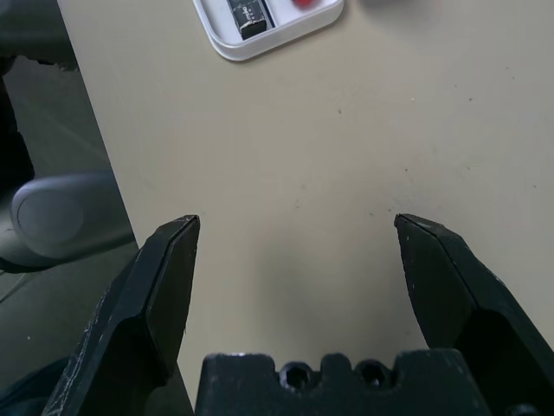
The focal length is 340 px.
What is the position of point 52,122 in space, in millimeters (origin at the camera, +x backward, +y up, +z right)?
(-1026, 259, -665)

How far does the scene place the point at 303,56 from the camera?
8.36 inches

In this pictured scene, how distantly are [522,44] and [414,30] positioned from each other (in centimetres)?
6.4

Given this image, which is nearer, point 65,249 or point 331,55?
point 331,55

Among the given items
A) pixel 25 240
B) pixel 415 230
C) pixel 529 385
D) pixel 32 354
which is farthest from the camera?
pixel 32 354

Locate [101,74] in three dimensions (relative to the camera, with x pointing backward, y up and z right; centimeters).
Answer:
(-21.5, 8.5, -10.8)

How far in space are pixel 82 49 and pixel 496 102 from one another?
0.261 metres

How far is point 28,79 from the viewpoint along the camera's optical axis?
1035mm

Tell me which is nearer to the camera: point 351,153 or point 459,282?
point 459,282

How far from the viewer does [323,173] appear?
0.209 m

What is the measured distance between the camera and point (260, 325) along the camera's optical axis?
0.676 ft

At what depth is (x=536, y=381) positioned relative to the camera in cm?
6.6

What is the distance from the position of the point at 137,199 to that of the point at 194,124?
5.9 centimetres

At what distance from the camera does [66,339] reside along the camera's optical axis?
1.020 m

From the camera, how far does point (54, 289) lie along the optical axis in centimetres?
102.6

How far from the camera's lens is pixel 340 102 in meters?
0.210

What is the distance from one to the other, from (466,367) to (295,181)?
156mm

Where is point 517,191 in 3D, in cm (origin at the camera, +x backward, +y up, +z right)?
(-20.3, 1.0, 14.8)

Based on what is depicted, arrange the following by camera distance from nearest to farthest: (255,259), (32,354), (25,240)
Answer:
1. (255,259)
2. (25,240)
3. (32,354)

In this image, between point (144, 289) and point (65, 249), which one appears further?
point (65, 249)

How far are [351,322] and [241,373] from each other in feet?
0.521

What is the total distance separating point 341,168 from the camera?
0.209 meters

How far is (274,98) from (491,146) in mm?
135
